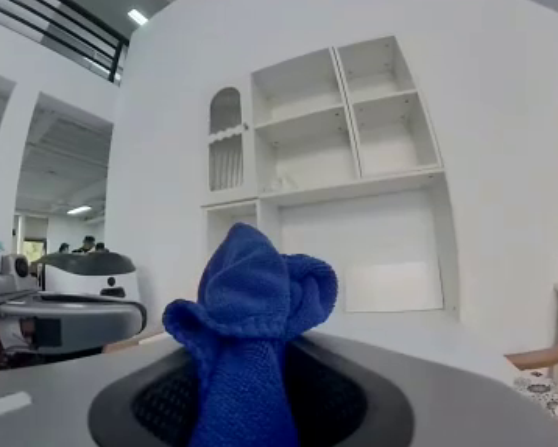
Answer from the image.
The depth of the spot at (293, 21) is 48in.
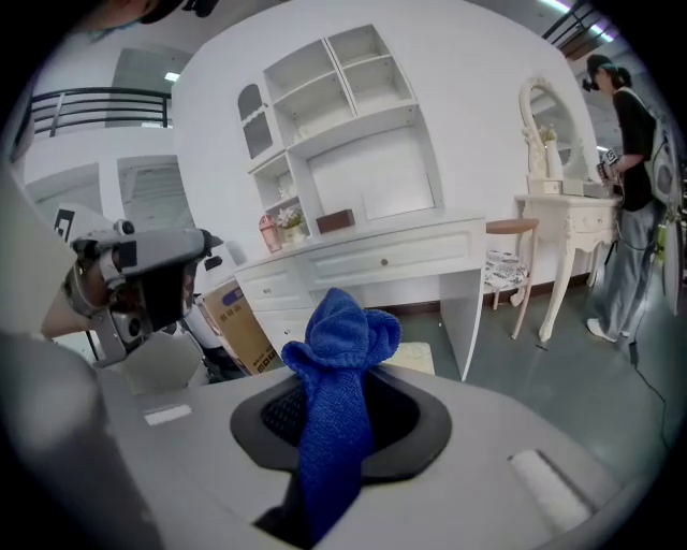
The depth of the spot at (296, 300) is 25in.
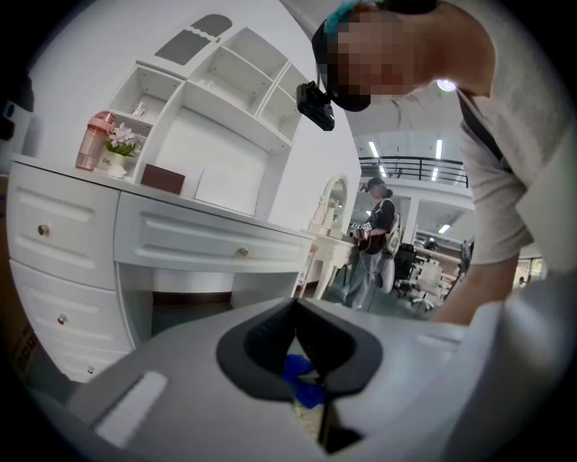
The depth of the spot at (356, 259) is 56in.
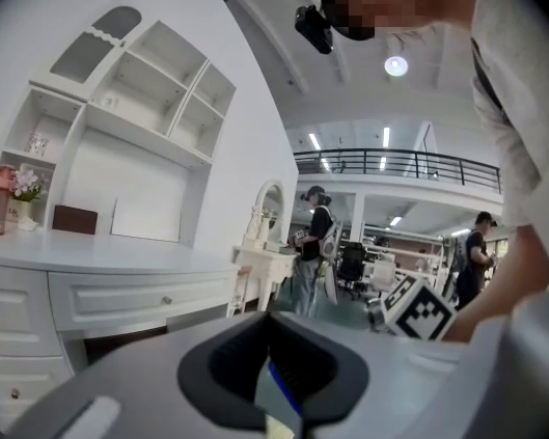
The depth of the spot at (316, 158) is 183in.
